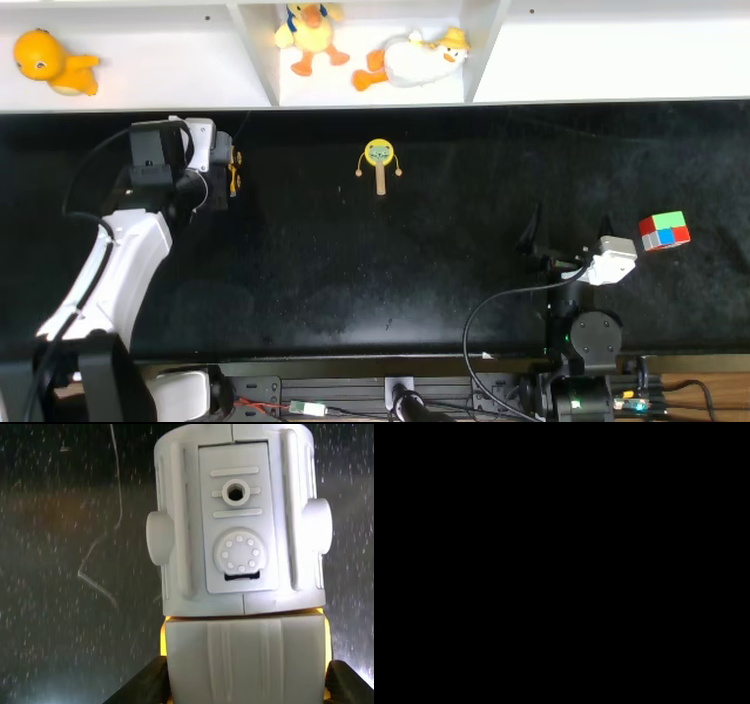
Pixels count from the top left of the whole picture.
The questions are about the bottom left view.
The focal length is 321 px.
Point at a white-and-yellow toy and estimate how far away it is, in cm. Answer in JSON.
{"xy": [239, 532], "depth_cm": 7.5}
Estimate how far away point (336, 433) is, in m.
0.151
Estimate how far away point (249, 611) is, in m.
0.077
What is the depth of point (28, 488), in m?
0.152
